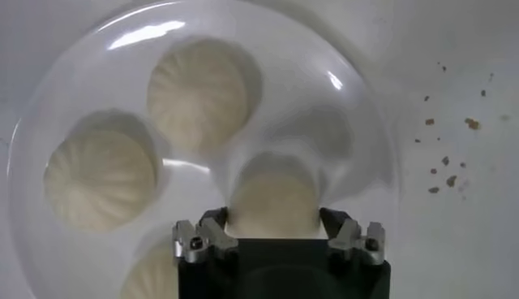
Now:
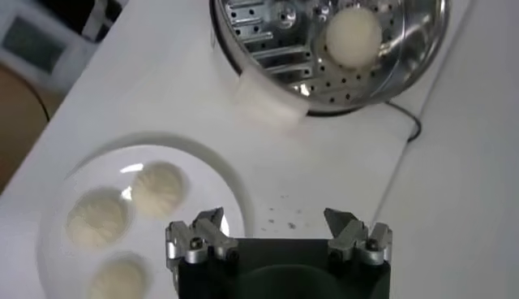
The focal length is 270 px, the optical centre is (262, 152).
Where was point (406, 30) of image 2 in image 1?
out of view
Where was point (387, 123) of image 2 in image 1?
out of view
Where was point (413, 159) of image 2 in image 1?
out of view
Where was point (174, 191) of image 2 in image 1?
[234, 86]
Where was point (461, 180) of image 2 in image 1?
out of view
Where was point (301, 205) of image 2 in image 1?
[486, 80]
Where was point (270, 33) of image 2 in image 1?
out of view
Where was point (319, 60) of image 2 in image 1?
out of view
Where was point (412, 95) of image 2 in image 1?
out of view
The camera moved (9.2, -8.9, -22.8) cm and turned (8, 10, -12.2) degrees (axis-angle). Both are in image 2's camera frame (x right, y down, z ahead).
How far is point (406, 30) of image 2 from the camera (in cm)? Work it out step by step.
In image 1: out of view, so can't triangulate
Depth by eye ≈ 38.0 cm
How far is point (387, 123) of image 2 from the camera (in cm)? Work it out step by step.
In image 1: out of view, so can't triangulate
Depth by eye ≈ 54.5 cm
